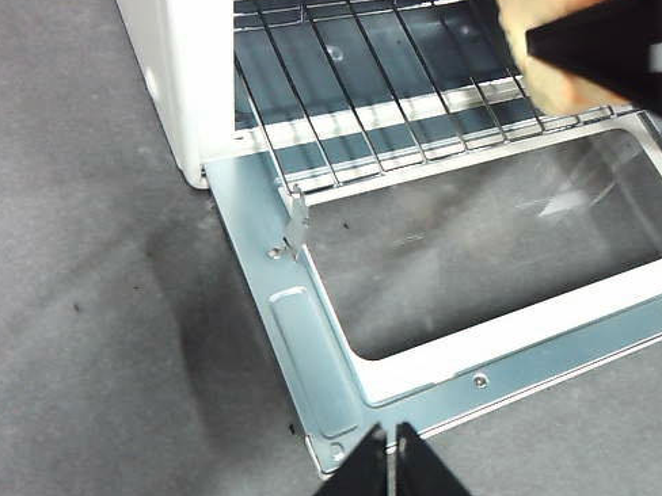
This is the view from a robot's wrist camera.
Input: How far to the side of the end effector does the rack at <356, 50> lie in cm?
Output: The lateral shift required before the jaws line up with the rack at <356, 50> is 2.3 cm to the left.
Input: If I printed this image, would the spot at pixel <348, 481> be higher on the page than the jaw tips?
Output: No.
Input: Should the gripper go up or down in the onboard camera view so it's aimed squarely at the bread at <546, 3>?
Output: In the wrist camera image, pointing straight at the bread at <546, 3> requires the gripper to move up.
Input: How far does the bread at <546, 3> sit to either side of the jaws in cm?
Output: Laterally, the bread at <546, 3> lies away from the gripper tips by 6.6 cm to the right.
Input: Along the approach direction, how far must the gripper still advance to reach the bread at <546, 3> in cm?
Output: Projected onto the approach axis, the distance from the fingertips to the bread at <546, 3> comes to 18.0 cm.
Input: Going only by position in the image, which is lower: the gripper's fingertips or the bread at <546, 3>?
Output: In the image, the gripper's fingertips appear lower than the bread at <546, 3>.
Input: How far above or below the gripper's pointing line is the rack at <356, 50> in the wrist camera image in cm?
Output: The up/down move of the end effector in its own frame that lines it up with the rack at <356, 50> is 8.0 cm up.
